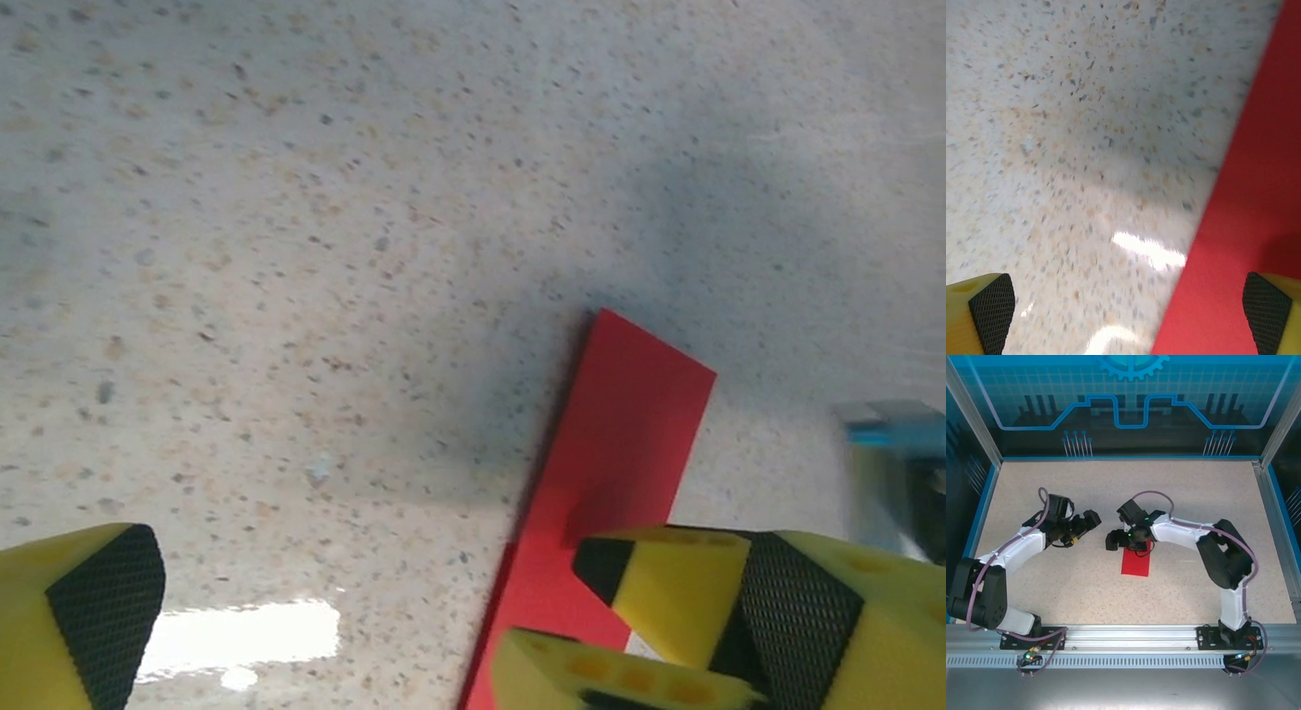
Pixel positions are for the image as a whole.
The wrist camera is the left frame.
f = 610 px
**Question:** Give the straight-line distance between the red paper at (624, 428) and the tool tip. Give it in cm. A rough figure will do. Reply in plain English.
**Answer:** The fingertips are 19 centimetres from the red paper at (624, 428).

